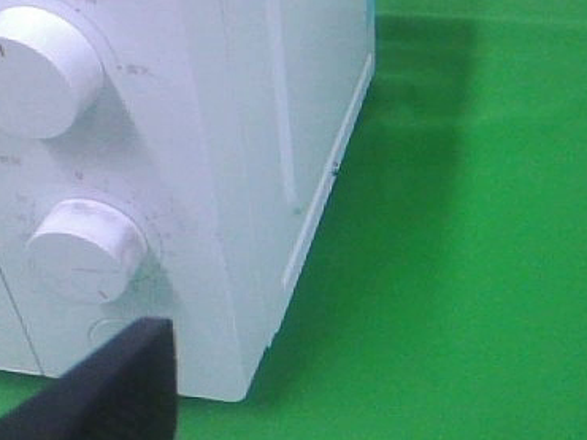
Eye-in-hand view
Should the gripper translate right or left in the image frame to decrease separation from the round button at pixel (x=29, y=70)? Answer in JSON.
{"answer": "left"}
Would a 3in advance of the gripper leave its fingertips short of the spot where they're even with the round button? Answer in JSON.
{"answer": true}
